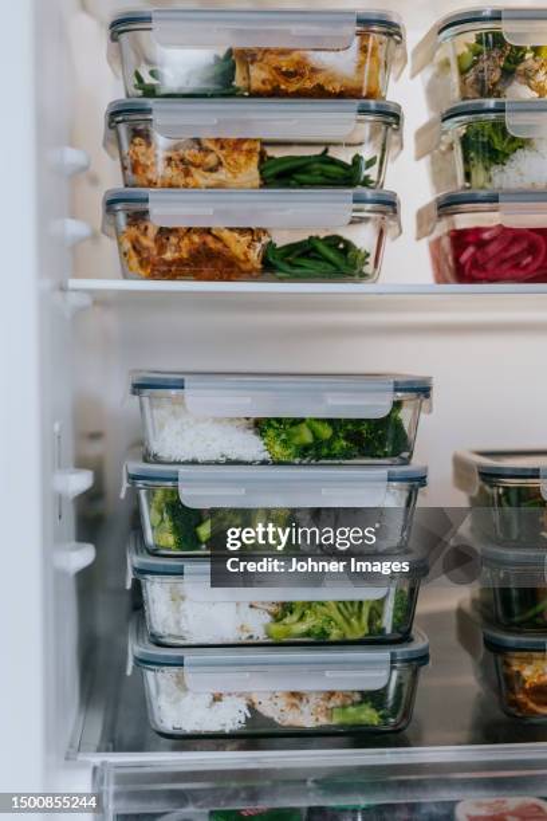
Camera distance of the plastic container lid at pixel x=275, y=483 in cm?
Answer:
104.2 centimetres.
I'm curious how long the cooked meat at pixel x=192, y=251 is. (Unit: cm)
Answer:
10.1 centimetres.
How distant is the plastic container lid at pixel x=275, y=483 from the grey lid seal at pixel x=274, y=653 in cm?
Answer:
11.8 centimetres.
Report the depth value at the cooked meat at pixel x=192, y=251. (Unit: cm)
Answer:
105.4 centimetres.
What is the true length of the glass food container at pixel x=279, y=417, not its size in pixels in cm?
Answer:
19.5 centimetres.
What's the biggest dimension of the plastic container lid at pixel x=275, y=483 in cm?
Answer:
21.0 centimetres.
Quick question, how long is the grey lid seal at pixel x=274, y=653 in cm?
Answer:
20.6 centimetres.
